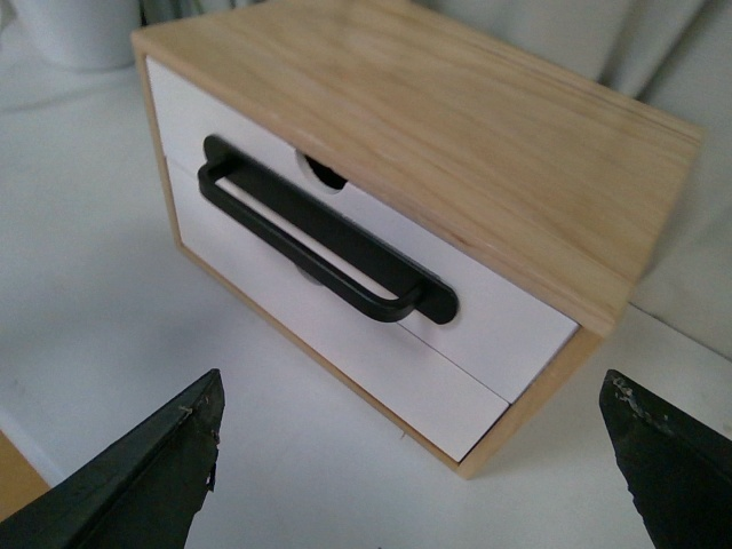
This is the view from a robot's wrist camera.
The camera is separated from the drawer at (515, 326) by 9.3 inches.
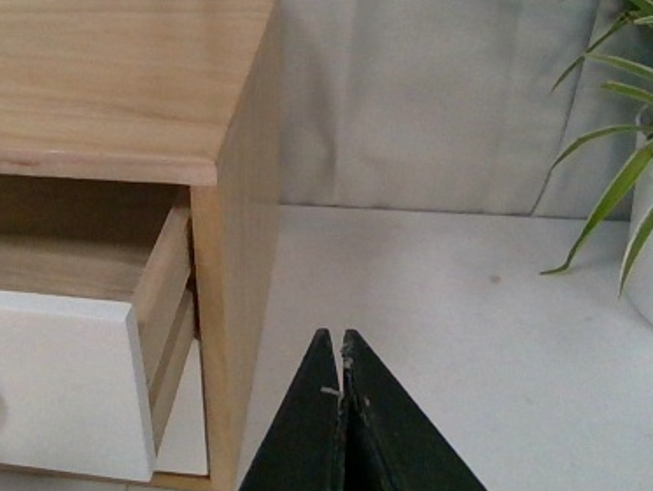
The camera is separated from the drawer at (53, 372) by 8.9 inches.
